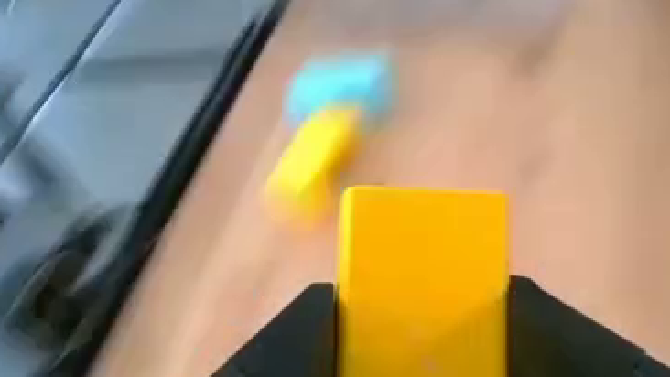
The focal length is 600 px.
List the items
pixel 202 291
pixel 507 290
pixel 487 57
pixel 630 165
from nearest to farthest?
pixel 507 290 < pixel 630 165 < pixel 202 291 < pixel 487 57

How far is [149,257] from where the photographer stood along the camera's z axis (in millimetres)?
383

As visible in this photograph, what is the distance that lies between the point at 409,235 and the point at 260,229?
27.5 centimetres

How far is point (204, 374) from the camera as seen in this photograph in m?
0.310

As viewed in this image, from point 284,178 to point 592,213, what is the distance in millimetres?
171

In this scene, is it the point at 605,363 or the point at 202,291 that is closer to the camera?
the point at 605,363

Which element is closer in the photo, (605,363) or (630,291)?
(605,363)

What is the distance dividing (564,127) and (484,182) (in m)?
0.060

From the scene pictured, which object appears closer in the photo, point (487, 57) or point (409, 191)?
point (409, 191)

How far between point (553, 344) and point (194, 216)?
1.109 feet

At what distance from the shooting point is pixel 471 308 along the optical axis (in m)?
0.094

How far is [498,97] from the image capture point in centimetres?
37.4

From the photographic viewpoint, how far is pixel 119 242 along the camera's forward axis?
392mm

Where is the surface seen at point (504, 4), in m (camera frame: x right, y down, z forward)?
(0.124, -0.135, 0.431)

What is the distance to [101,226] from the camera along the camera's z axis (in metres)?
0.406

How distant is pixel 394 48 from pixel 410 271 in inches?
14.46

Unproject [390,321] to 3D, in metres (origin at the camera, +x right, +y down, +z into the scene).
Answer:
(0.009, 0.021, 0.094)

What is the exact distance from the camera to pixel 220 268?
356 millimetres

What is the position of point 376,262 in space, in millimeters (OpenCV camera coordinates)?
(7, 12, 96)

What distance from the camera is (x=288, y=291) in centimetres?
32.8

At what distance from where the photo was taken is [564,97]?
35.6 centimetres

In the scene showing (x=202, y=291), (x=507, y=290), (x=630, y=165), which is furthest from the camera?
(x=202, y=291)

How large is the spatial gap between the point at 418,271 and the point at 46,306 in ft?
1.083
